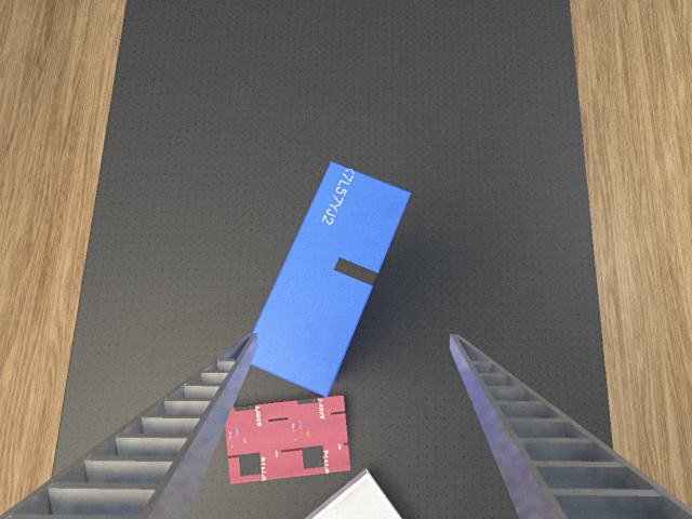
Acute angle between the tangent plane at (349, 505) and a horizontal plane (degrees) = 0
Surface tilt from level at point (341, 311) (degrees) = 0
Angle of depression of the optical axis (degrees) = 77
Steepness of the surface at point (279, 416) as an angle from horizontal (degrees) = 12
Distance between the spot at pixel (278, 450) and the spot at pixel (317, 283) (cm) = 25.0
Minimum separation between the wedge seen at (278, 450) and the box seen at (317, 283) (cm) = 1.0
